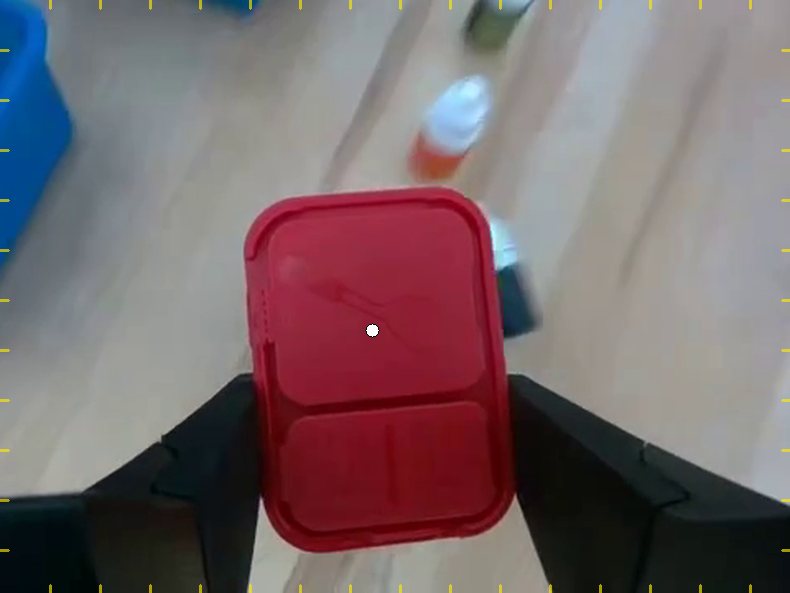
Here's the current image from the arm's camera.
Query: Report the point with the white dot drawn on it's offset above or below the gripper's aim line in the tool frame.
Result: 1.8 cm up.
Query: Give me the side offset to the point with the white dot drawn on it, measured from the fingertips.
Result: 0.4 cm to the left.
